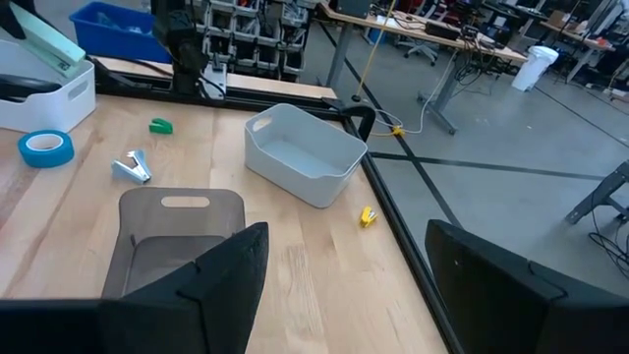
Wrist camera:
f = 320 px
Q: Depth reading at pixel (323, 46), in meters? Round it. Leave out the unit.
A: 3.8
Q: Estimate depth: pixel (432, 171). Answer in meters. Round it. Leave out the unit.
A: 2.4
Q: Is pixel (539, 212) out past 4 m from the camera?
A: no
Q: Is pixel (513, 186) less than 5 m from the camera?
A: yes
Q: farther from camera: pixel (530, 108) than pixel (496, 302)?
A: yes
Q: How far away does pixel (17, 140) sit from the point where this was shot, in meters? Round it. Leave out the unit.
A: 0.5
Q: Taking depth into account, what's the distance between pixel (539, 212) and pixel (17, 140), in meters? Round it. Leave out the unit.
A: 2.8
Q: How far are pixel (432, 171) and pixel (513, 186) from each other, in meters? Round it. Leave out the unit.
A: 0.7
